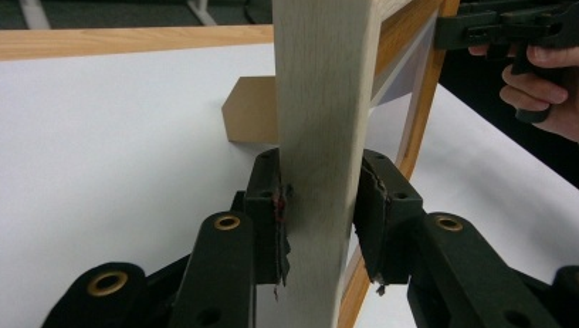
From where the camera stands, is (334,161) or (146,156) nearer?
(334,161)

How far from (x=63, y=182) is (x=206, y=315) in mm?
219

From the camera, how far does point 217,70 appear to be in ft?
1.178

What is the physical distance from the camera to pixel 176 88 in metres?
0.314

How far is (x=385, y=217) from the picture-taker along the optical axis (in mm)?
76

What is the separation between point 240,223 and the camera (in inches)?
2.78

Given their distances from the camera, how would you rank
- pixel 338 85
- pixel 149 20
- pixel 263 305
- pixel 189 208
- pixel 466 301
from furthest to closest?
pixel 149 20, pixel 189 208, pixel 263 305, pixel 338 85, pixel 466 301

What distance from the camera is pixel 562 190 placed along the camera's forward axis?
0.427 metres

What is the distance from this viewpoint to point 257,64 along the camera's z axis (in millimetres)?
394

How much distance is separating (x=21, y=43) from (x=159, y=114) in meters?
0.176

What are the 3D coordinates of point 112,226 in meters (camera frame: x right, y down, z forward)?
(-0.118, 0.042, 0.205)

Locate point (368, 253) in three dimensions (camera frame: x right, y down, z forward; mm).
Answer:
(22, 25, 86)

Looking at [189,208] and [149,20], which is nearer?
[189,208]

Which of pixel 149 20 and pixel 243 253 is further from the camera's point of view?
pixel 149 20

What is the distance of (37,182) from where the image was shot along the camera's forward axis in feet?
0.684

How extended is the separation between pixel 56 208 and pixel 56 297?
6.0 cm

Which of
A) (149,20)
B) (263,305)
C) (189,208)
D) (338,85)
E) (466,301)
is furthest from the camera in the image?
(149,20)

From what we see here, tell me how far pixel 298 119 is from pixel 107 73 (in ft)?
0.962

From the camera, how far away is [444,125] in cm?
44.2

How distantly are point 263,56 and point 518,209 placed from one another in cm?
37.0

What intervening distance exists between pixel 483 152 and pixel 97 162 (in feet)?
1.508

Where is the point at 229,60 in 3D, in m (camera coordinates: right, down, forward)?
(-0.074, -0.128, 0.380)

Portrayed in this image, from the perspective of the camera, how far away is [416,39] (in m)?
0.206
